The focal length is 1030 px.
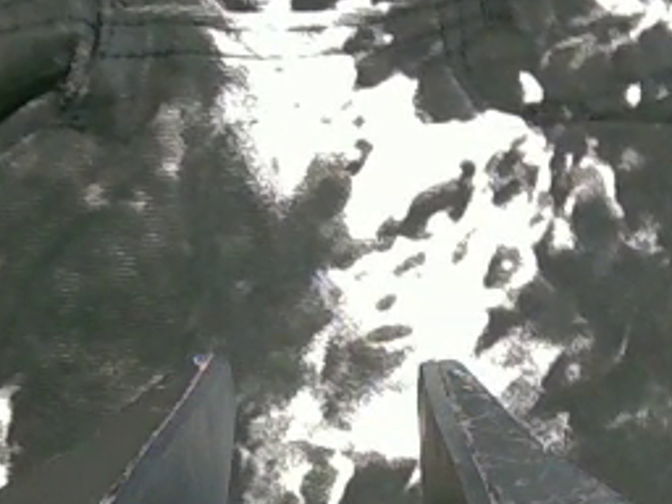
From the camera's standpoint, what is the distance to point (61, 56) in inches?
7.87

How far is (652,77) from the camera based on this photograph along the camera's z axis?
0.270 metres

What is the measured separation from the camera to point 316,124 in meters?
0.223

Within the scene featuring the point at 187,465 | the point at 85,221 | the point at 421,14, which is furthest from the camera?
the point at 421,14

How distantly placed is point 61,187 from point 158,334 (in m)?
0.035

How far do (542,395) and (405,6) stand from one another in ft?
0.329

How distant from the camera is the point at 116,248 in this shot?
0.665 feet

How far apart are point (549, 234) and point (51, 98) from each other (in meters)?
0.125

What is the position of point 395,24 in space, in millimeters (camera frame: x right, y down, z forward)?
(13, -51, 230)

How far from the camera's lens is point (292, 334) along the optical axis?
0.226 meters

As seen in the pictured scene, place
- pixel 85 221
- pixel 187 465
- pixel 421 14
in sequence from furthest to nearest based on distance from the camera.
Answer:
1. pixel 421 14
2. pixel 85 221
3. pixel 187 465

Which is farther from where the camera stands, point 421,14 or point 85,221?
point 421,14

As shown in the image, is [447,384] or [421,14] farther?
[421,14]

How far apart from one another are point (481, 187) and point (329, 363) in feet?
0.185

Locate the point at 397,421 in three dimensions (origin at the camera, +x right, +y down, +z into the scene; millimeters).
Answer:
(15, 40, 240)

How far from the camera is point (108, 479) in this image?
9.6 centimetres

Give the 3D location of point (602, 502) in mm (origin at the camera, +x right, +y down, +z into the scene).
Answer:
(24, 22, 90)

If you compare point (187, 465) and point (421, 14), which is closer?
point (187, 465)

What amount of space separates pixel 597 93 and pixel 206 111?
108mm

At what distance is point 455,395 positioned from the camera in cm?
12.4

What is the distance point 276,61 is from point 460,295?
7.1 centimetres

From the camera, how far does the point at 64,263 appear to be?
19.9 centimetres

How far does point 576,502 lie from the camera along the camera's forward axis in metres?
0.089
